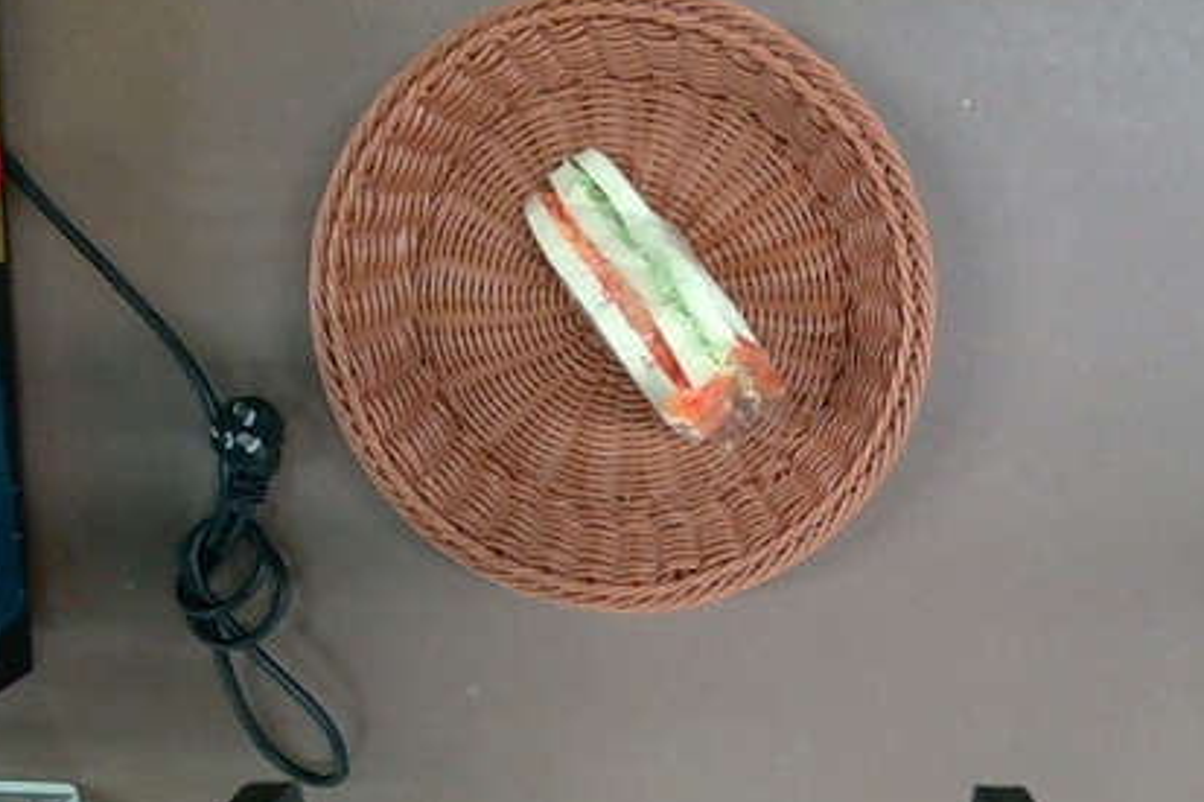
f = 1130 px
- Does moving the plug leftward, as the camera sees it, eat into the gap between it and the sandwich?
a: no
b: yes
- a: no
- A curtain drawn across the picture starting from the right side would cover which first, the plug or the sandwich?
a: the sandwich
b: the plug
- a: the sandwich
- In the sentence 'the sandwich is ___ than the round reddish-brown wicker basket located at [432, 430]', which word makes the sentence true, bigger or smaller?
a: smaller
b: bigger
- a: smaller
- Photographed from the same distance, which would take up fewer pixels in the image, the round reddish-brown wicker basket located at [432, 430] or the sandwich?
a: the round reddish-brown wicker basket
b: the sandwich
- b: the sandwich
